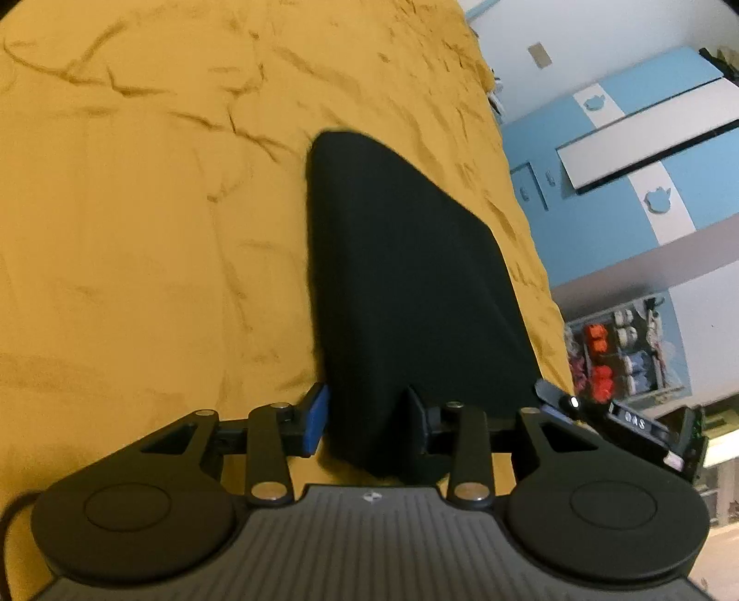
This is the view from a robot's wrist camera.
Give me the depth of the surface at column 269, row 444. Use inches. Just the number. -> 3.1
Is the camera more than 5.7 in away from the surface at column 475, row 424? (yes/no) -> No.
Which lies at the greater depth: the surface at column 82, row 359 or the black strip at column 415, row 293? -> black strip at column 415, row 293
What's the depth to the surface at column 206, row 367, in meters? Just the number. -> 0.140
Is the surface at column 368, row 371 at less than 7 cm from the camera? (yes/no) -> No.
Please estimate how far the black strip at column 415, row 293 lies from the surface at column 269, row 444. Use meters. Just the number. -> 0.148
